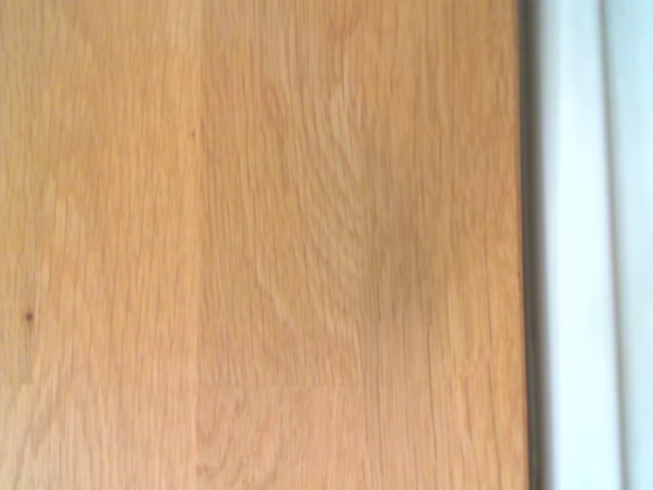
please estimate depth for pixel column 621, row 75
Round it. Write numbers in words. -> Twenty-one centimetres
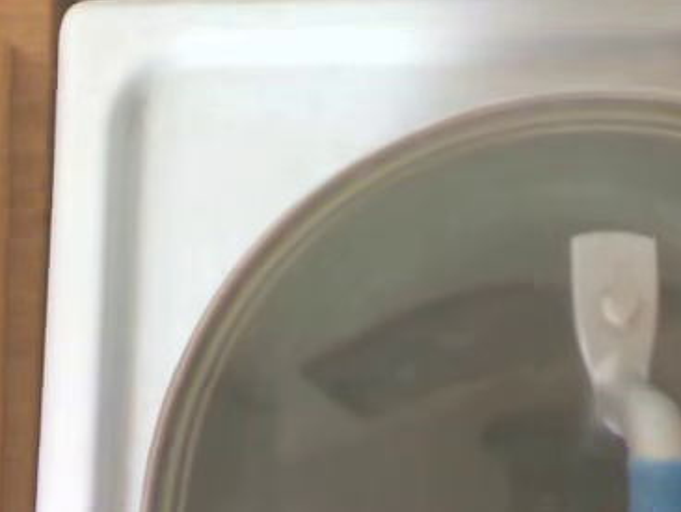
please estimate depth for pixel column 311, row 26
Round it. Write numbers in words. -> Thirty centimetres
